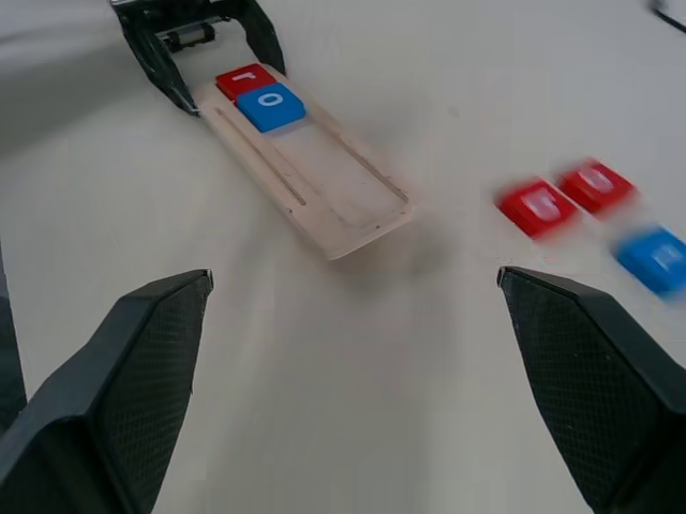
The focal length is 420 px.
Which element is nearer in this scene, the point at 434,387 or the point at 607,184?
the point at 434,387

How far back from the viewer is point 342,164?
240 millimetres

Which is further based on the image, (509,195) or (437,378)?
(509,195)

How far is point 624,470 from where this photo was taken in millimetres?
62

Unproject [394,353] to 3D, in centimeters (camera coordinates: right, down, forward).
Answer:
(2.5, 4.3, 18.7)

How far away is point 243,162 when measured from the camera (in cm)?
24.4

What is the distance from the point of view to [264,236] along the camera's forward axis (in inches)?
9.06

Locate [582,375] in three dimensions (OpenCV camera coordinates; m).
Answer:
(0.041, 0.020, 0.071)

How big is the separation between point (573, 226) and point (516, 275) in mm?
169

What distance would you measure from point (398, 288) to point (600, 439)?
14.3 cm

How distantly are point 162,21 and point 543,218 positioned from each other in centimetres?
27.0

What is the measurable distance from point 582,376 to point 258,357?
0.140 metres

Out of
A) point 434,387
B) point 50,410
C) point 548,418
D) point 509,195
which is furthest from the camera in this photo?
point 509,195

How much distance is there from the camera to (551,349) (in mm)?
81

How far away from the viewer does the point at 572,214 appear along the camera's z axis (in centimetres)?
23.8

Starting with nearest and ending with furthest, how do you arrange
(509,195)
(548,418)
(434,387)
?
(548,418) → (434,387) → (509,195)

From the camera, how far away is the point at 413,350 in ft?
0.616

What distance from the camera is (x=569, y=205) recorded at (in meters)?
0.241

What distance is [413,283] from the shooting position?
8.29 inches

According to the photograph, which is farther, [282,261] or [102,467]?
[282,261]

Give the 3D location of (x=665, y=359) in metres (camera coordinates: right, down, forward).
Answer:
(0.049, 0.015, 0.062)

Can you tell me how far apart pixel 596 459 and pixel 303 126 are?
231mm

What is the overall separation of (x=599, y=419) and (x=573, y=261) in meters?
0.180
